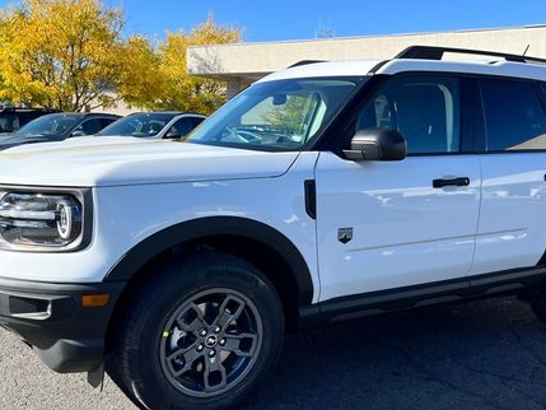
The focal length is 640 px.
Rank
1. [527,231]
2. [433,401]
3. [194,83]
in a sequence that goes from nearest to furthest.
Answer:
1. [433,401]
2. [527,231]
3. [194,83]

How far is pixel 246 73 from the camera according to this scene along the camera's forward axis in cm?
2633

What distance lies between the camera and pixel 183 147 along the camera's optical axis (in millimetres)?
3870

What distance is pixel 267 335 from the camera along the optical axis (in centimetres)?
342

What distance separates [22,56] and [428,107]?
23.7m

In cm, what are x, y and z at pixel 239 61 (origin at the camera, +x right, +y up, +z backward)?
(-132, 576, -2603)

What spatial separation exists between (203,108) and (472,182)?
30.5 metres

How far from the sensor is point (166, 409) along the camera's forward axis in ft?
10.5

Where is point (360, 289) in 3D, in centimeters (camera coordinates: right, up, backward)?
(52, -50, -371)

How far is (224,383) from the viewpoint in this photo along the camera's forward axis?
3355mm

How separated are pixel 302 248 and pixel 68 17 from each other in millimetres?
23215

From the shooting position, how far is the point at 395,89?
3931 mm

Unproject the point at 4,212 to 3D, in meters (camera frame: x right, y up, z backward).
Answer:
(-1.28, -0.04, -3.10)

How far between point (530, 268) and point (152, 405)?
288cm

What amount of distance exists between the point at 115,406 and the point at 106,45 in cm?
2344

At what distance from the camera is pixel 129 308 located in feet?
10.1

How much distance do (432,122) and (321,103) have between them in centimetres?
75

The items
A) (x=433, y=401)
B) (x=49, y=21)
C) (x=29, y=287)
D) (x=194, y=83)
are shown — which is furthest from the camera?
(x=194, y=83)

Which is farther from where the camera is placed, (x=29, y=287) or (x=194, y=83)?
(x=194, y=83)

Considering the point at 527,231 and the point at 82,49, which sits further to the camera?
the point at 82,49

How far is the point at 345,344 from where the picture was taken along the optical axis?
451 cm

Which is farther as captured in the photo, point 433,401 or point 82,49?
point 82,49

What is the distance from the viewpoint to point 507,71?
448 cm
